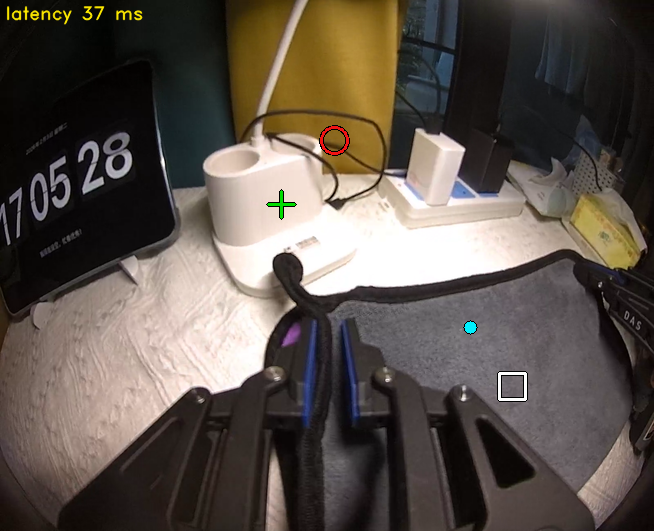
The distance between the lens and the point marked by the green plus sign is 0.17 m.
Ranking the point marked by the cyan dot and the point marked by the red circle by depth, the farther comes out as the point marked by the red circle.
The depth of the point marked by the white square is 0.10 m.
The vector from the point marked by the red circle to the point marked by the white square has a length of 0.24 m.
